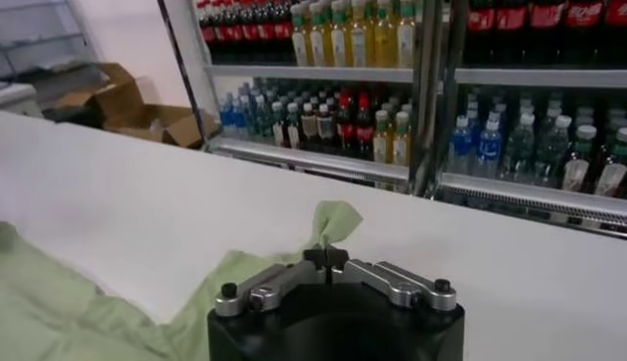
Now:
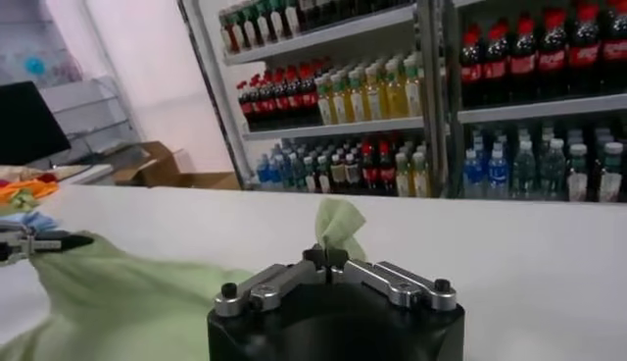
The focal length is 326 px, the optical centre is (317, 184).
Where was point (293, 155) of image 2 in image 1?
[260, 98]
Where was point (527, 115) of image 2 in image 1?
[535, 82]
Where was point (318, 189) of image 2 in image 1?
[286, 142]
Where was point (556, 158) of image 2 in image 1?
[559, 138]
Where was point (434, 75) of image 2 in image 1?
[435, 19]
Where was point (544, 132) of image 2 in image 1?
[550, 106]
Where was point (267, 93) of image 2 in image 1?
[233, 18]
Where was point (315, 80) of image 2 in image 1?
[292, 8]
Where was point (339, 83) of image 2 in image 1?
[319, 15]
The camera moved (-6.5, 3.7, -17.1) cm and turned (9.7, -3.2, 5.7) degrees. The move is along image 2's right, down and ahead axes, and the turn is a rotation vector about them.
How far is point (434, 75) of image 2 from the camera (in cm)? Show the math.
Same point in image 1: (435, 19)
Lens distortion: small
Without the rotation = (435, 19) rotated by (-9.7, 3.2, -5.7) degrees = (433, 70)
Shift in y = 70 - 75 = -5 px, too small to triangulate
Depth ≈ 99.2 cm
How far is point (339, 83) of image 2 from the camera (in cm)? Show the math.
Same point in image 1: (319, 15)
Lens distortion: small
Without the rotation = (319, 15) rotated by (-9.7, 3.2, -5.7) degrees = (323, 80)
Shift in x = 323 - 339 = -16 px
Pixels from centre = 323 - 317 = 6 px
Depth = (focal length · move right - pixels from centre · move ahead) / shift = (326 · (-6.5) - 6 · (-17.1)) / (-16) = (-2119 - (-102.6)) / (-16) = -2016.4 / (-16) = 126.0 cm
